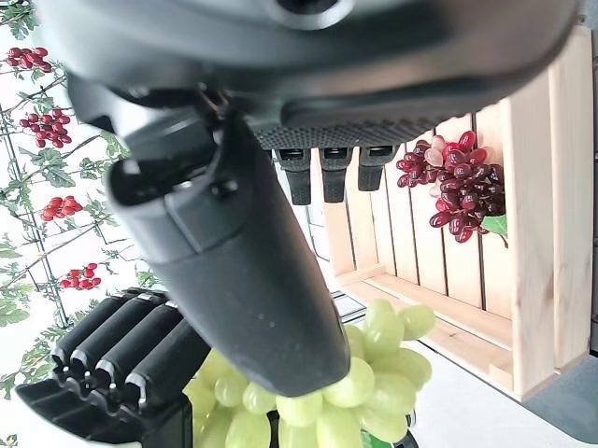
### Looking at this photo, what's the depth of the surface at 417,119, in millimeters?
66 millimeters

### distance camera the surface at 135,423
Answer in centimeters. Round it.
13 centimeters

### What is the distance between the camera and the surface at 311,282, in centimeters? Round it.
8 centimeters

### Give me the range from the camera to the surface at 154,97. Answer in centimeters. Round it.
5 centimeters

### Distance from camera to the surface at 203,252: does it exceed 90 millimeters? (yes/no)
no

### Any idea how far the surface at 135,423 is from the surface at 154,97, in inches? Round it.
6 inches

